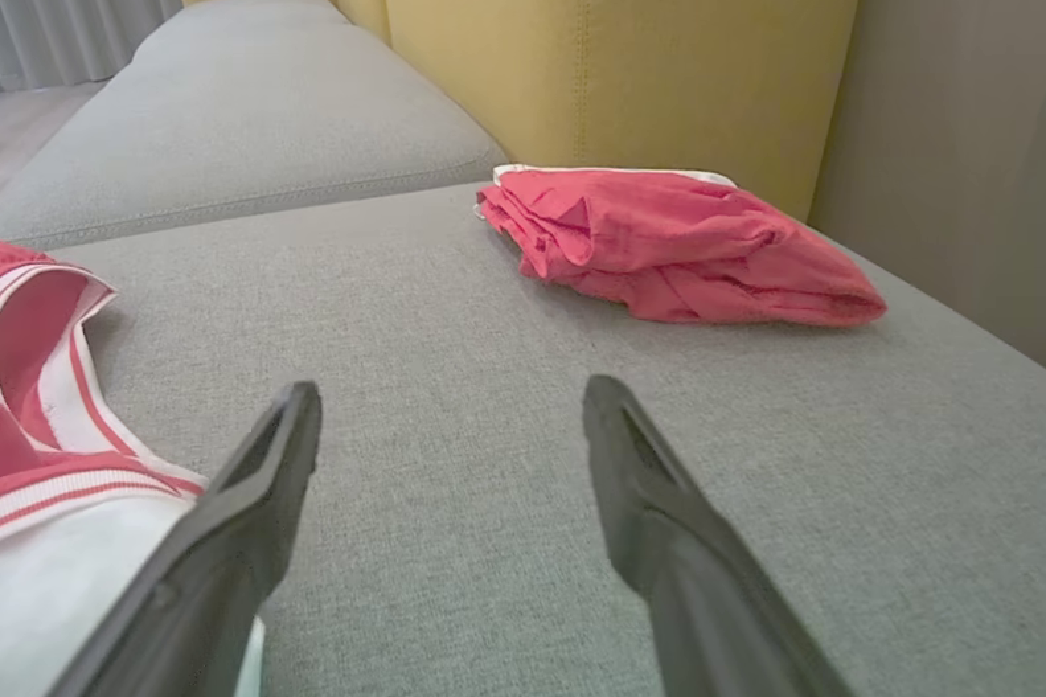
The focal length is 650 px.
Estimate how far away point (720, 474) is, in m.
0.226
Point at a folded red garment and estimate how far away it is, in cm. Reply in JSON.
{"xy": [672, 247], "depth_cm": 27.4}
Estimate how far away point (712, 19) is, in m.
0.583
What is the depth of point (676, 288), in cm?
28.8
